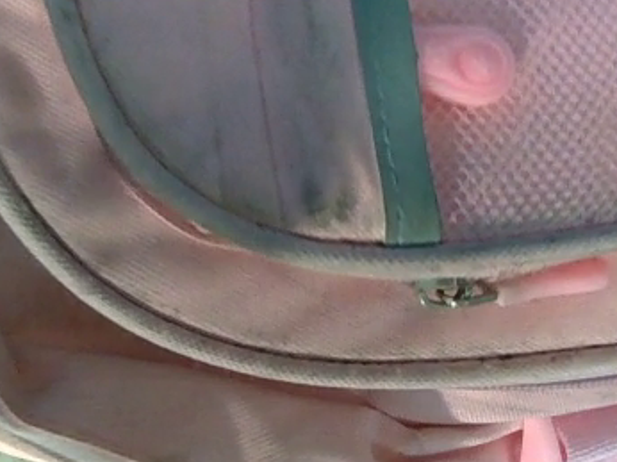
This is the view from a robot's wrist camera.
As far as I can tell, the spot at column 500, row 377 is 14.1 cm from the camera.
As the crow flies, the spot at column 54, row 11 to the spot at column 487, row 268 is 8.6 cm.
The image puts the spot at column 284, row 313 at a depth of 13.3 cm.
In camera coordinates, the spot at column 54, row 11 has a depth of 11.3 cm.
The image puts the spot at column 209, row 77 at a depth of 11.7 cm.
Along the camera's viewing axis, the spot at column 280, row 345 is 13.5 cm out.
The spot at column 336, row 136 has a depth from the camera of 11.6 cm.
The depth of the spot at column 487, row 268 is 12.1 cm.
